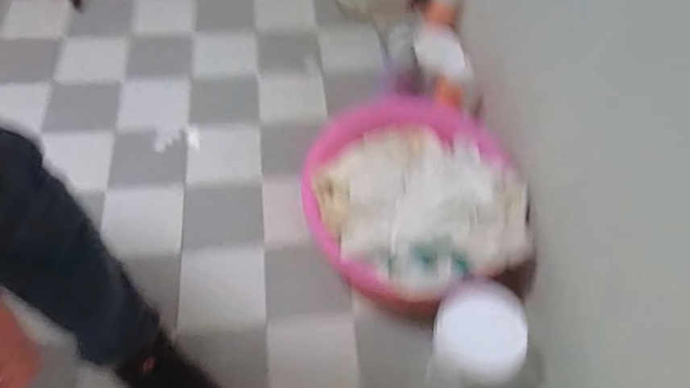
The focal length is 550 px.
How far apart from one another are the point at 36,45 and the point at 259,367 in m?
0.975

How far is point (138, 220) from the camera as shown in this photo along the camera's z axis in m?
1.058

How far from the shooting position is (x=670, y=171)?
0.678 meters

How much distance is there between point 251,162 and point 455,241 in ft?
1.596

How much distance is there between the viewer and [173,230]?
3.454 feet

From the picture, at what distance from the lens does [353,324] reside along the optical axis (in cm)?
95.0

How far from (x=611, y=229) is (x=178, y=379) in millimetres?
689

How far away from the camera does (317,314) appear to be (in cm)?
96.8

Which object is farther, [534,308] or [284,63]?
[284,63]

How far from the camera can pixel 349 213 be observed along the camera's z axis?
91.3cm

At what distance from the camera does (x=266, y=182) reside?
1113 mm

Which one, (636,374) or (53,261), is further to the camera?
(636,374)

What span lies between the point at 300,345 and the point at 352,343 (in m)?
0.092

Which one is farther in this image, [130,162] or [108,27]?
[108,27]

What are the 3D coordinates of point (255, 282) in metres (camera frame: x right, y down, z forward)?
(-0.166, 0.163, 1.006)

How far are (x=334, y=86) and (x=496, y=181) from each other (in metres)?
0.490

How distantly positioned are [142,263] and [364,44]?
0.670 meters

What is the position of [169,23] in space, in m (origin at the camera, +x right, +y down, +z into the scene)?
(-0.443, -0.431, 1.377)

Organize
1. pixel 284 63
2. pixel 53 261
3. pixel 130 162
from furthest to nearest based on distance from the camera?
1. pixel 284 63
2. pixel 130 162
3. pixel 53 261

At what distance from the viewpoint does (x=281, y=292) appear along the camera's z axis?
3.256ft

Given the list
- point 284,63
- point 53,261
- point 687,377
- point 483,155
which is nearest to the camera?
point 53,261

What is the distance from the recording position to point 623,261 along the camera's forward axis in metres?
0.784

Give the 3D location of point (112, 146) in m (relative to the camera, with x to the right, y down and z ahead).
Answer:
(-0.492, -0.101, 1.153)
